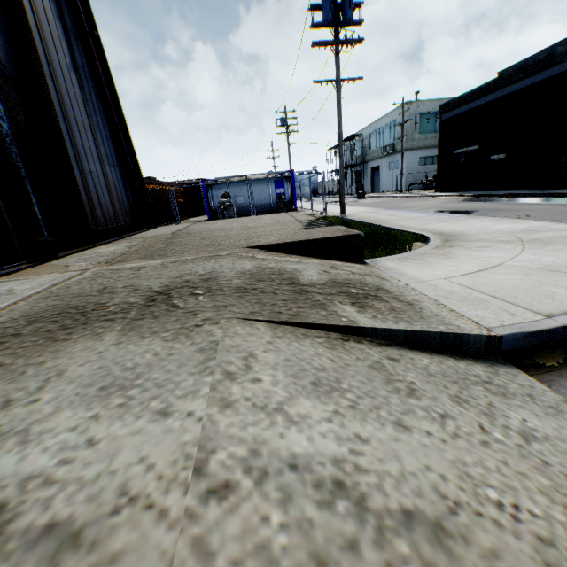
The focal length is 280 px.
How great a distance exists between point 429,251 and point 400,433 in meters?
4.81

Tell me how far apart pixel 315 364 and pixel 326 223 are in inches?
225

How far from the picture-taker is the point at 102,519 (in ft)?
2.52

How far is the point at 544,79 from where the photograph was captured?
14.6 metres

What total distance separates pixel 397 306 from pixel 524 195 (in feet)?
59.2

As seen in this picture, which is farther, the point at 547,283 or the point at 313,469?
the point at 547,283

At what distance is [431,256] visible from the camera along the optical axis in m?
4.93

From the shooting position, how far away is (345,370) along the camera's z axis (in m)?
1.66

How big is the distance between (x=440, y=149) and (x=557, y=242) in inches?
968

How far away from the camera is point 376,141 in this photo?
41656 millimetres

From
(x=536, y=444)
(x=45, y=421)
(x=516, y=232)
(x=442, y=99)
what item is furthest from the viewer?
(x=442, y=99)

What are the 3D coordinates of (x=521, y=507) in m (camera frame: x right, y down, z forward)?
(0.84, 0.79, 1.00)

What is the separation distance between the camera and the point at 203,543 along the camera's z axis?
0.71 metres

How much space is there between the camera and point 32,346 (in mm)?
1876

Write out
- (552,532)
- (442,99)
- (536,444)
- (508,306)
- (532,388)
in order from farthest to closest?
(442,99)
(508,306)
(532,388)
(536,444)
(552,532)

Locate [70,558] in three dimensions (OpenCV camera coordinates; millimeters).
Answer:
(-517, 668, 688)

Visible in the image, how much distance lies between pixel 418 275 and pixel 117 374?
3.80 meters

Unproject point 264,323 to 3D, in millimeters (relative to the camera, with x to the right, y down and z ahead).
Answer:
(-138, 292, 2051)

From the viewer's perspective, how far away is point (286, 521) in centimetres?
80

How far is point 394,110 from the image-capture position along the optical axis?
3550 centimetres

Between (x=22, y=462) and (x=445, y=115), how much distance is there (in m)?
28.4

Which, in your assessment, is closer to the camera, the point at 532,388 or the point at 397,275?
the point at 532,388

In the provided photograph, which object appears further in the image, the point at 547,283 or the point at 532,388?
the point at 547,283
